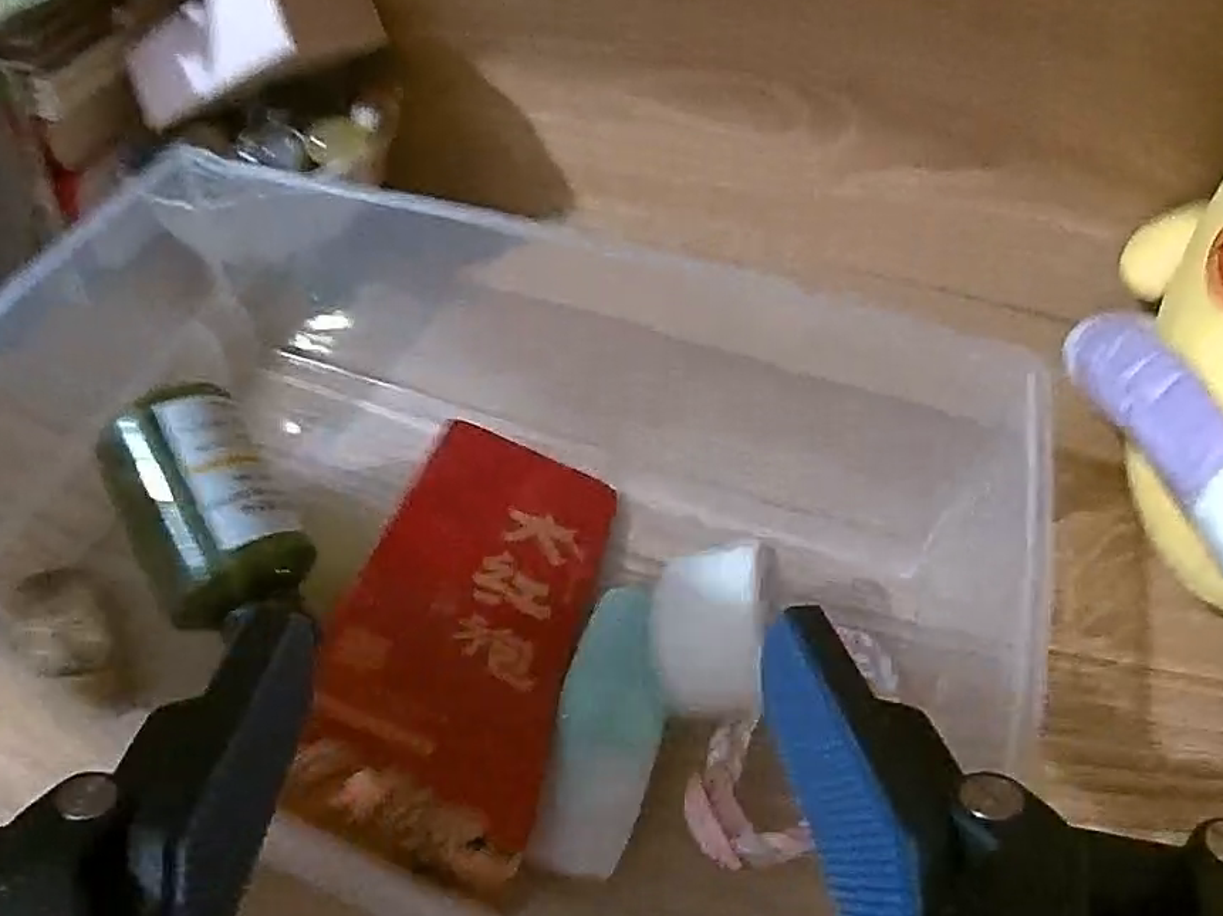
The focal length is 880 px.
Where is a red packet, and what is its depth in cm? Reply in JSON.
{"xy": [449, 646], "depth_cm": 19.3}
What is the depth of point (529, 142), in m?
0.346
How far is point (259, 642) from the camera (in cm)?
10.5
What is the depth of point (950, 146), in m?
0.284
